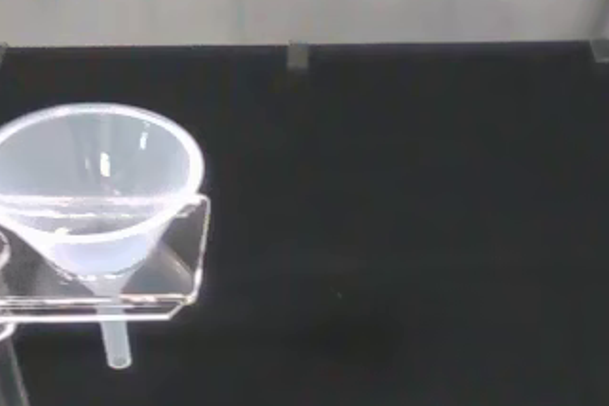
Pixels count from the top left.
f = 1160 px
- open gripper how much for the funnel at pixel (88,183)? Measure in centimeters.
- ~7.6cm
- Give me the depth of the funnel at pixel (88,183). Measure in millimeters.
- ~485mm
